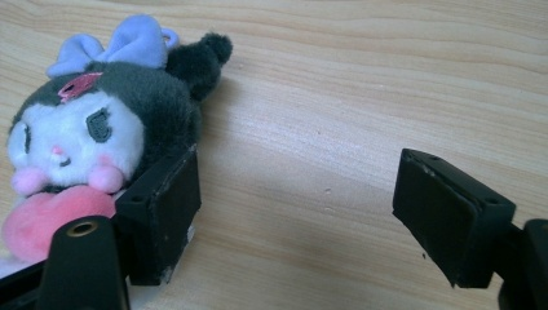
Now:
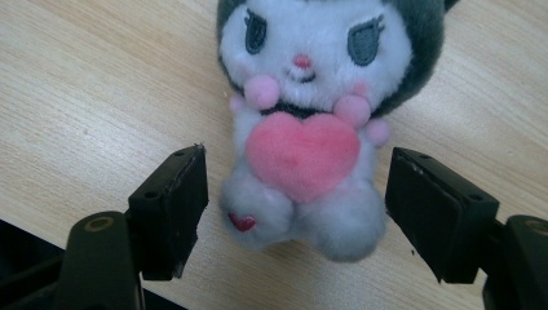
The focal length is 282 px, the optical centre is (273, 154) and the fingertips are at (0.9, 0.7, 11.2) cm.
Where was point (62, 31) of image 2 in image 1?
out of view
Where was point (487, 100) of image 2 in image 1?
[295, 151]
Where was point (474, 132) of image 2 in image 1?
[291, 179]
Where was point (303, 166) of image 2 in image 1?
[37, 231]
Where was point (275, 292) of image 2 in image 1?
out of view
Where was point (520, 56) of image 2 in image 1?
[309, 114]
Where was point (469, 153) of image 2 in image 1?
[290, 198]
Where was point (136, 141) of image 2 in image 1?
out of view
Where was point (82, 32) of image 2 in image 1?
out of view
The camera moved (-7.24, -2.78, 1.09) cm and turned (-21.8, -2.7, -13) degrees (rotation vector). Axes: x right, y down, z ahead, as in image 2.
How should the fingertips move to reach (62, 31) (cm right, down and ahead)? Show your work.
In image 1: out of view, so can't triangulate
Estimated depth ≈ 12.1 cm
Right of the camera = (x - centre x) × depth / focal length = (62 - 273) × 12.1 / 282 = -9.1 cm
Down from the camera = (y - centre y) × depth / focal length = (31 - 154) × 12.1 / 282 = -5.3 cm
From the fingertips = (right, down, depth) - fingertips = (-9.1, -5.3, 12.1) - (0.9, 0.7, 11.2) = (-10.0, -6.0, 0.9) cm
Between the fingers? no
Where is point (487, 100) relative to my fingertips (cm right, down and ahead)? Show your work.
In image 1: (295, 151)
Lens distortion: small
With the camera's turn undone = (295, 151) rotated by (21.8, 2.7, 13) degrees = (324, 46)
Parallax in x = 324 - 487 = -163 px
Pixels from centre = 324 - 273 = 51 px
Depth = (focal length × move right - pixels from centre × move ahead) / parallax = (282 × (-7.24) - 51 × 1.09) / (-163) = (-2041.68 - 55.59) / (-163) = -2097.27 / (-163) = 12.9 cm
Right of the camera = (x - centre x) × depth / focal length = (487 - 273) × 12.9 / 282 = 9.8 cm
Down from the camera = (y - centre y) × depth / focal length = (100 - 154) × 12.9 / 282 = -2.5 cm
From the fingertips = (right, down, depth) - fingertips = (9.8, -2.5, 12.9) - (0.9, 0.7, 11.2) = (8.9, -3.2, 1.7) cm
Between the fingers? no
